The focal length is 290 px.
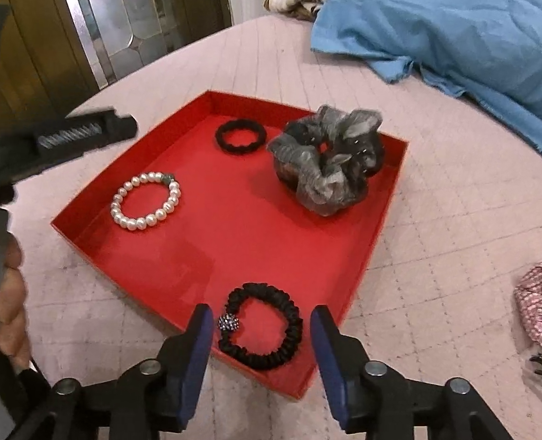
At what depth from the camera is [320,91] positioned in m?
0.375

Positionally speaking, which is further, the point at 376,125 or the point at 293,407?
the point at 376,125

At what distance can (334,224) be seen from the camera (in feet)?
0.738

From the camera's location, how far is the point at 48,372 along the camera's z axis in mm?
154

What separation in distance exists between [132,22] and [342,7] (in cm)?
66.8

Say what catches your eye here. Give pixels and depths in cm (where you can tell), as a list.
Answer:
- beaded ball [263,331]: 17.4 cm
- blue cloth [502,28]
- red tray [218,250]: 21.4 cm
- small black hair tie [241,136]
- grey scrunchie [327,161]: 21.5 cm
- pearl bracelet [146,201]

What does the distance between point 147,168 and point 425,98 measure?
40.0 centimetres

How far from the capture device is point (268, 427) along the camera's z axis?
0.137 m

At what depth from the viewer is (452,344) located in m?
0.162

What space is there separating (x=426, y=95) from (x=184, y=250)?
0.414m

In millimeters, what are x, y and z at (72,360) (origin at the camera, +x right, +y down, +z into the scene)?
(-148, 103, 161)

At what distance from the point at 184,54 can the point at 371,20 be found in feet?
1.265

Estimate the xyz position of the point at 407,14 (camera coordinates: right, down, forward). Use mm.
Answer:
(240, -361, 371)

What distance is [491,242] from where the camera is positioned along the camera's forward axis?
21.2cm

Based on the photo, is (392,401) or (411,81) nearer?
(392,401)

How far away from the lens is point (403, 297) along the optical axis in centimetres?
18.9

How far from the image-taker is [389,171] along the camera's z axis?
262mm

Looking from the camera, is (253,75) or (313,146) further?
(253,75)
